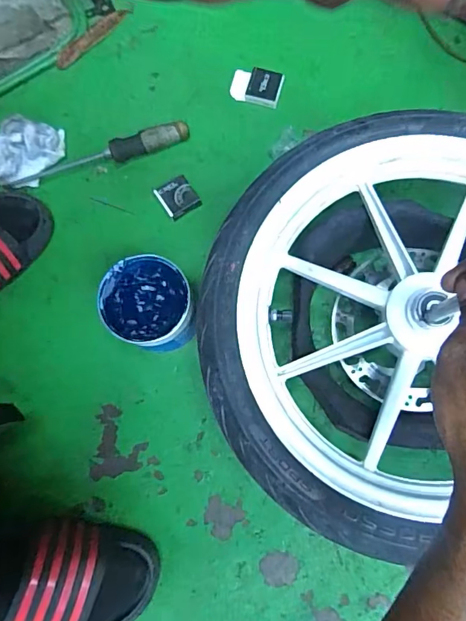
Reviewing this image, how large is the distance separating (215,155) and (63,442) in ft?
1.405

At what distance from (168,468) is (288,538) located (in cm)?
16.9

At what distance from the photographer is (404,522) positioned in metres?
0.369

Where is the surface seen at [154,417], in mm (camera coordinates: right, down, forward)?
(-95, 136, 581)

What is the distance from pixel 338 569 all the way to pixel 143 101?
0.683 metres

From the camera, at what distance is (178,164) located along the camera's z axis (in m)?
0.647

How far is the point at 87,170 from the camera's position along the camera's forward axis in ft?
2.163

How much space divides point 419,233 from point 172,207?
0.326m

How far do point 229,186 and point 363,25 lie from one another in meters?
0.319

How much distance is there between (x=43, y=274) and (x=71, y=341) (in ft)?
0.314

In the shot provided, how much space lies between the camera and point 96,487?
562 millimetres

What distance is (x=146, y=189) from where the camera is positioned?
0.648 metres

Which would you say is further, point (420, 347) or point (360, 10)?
point (360, 10)

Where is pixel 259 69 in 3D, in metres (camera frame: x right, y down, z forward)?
(0.043, -0.346, 0.654)

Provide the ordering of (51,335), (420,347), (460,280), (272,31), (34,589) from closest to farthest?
1. (460,280)
2. (420,347)
3. (34,589)
4. (51,335)
5. (272,31)

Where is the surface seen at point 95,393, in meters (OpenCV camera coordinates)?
(-0.170, 0.107, 0.597)

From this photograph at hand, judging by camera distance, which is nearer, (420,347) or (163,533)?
(420,347)

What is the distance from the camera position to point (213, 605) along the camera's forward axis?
1.716ft

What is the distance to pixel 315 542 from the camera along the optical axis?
1.724 ft

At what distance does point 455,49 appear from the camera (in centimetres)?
64.8

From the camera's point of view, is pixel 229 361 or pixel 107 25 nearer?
pixel 229 361

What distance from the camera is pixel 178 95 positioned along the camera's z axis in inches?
26.70

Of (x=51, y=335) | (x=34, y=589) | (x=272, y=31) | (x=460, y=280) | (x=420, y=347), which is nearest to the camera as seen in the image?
(x=460, y=280)
